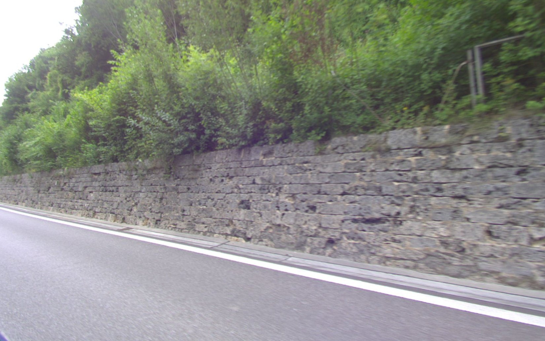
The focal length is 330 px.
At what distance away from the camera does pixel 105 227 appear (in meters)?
11.1

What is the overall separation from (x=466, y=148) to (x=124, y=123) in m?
11.3

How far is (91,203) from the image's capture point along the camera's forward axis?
534 inches

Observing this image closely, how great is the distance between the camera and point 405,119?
6.01 m

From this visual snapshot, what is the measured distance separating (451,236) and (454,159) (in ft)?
3.79

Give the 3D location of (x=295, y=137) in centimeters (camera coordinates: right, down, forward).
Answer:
(52, -75, 761)

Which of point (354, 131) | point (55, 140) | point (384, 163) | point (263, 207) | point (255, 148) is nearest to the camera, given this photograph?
point (384, 163)

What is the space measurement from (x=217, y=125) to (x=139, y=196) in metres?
4.37

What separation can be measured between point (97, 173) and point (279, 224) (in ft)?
34.7

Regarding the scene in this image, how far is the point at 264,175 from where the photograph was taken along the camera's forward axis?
7.61 m

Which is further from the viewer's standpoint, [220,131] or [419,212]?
[220,131]

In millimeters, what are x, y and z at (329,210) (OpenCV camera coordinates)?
(1086, 748, 6297)

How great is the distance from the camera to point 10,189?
25.6 metres

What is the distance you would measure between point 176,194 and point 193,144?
5.08ft

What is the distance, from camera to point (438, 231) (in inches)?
200

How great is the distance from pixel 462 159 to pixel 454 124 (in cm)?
60

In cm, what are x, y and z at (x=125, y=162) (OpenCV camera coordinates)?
(-573, -28, 1262)

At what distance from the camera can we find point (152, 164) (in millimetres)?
11006

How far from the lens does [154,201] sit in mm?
10385

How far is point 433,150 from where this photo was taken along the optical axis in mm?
5459

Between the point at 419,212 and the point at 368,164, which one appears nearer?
the point at 419,212

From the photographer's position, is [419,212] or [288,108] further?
[288,108]

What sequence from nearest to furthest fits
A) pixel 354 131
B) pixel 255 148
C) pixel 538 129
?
pixel 538 129
pixel 354 131
pixel 255 148
